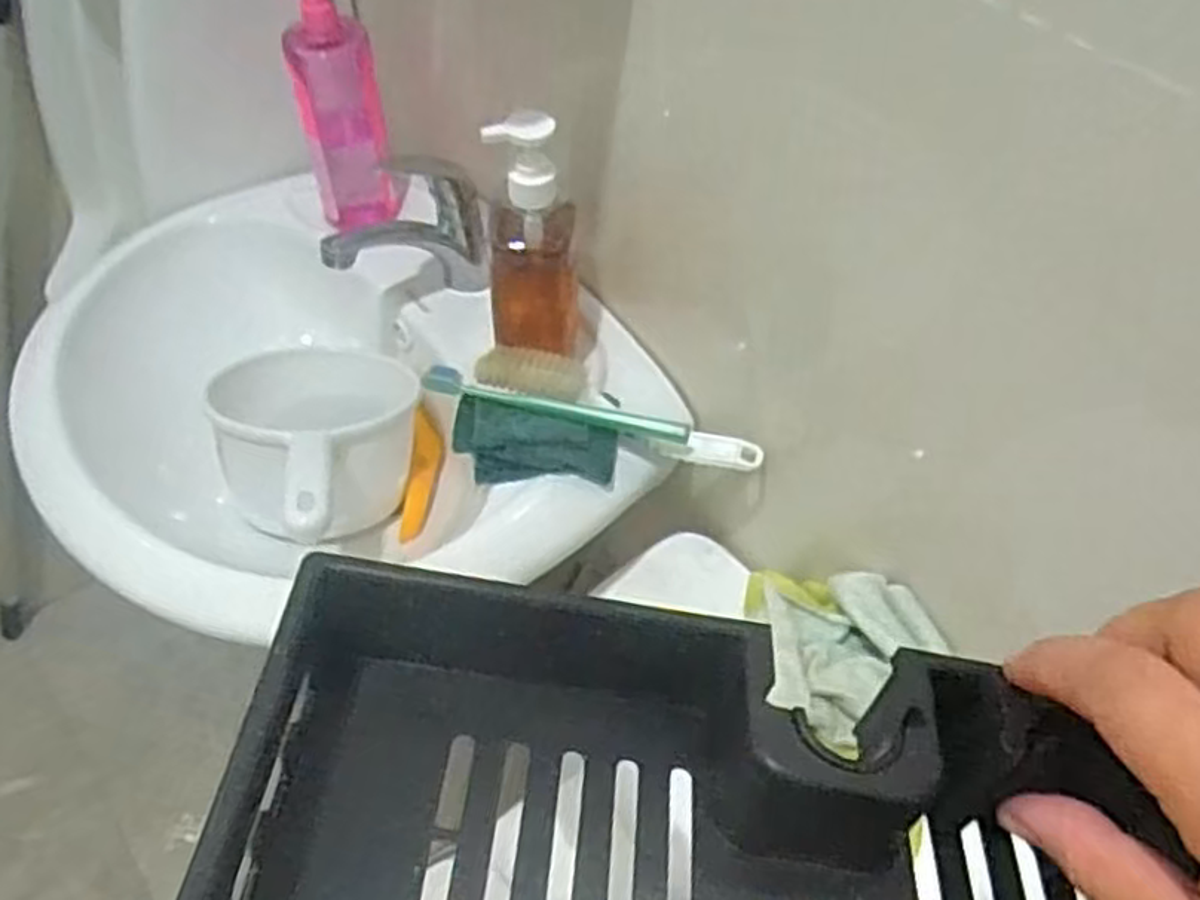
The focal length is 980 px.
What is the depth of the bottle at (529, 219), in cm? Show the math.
Edges: (523, 110), (539, 353)
Actual span: about 16.1 cm
Apparent span = sqrt((539 - 523)^2 + (353 - 110)^2) = 244 px
Depth = focal length * actual span / apparent span = 980 * 16.1 / 244 = 64.7 cm
